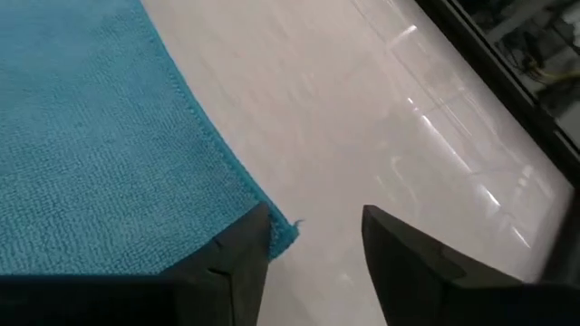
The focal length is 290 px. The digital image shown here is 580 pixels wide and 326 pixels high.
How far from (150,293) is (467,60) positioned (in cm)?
33.0

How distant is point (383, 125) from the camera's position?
0.22 m

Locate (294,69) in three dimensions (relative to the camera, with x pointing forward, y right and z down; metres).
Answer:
(0.206, 0.002, -0.066)

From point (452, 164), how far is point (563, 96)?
14.9cm

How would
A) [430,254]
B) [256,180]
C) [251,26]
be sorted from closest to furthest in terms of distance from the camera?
[430,254]
[256,180]
[251,26]

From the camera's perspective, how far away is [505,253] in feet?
0.70

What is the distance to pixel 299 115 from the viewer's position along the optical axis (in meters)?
0.19

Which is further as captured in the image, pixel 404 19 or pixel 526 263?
pixel 404 19

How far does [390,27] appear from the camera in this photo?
0.26 metres

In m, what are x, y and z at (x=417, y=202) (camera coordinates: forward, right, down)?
(0.203, 0.087, 0.026)

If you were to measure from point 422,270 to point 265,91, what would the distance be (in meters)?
0.15

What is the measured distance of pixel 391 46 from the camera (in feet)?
0.82

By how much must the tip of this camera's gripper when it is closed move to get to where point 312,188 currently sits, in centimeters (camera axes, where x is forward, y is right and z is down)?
(7.0, 0.2, -0.4)

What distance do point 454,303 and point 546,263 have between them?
0.794 ft

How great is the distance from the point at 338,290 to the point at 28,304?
0.15 metres

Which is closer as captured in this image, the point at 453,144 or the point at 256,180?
the point at 256,180

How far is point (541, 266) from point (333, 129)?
193 millimetres

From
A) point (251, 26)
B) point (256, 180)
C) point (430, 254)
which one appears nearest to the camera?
point (430, 254)

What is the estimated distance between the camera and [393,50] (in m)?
0.25

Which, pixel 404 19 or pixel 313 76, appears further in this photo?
pixel 404 19

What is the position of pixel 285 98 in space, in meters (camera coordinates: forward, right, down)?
(0.195, -0.004, -0.044)

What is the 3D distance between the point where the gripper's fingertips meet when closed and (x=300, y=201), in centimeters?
6.4

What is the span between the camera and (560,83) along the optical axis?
0.28m

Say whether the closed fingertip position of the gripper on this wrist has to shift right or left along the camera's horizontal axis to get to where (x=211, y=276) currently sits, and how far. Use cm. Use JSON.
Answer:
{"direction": "left", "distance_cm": 2.6}

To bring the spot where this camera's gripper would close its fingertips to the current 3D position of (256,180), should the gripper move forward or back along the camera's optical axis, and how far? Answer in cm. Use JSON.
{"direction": "forward", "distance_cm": 5.9}

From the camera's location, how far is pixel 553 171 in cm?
27.0

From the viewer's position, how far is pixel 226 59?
0.19m
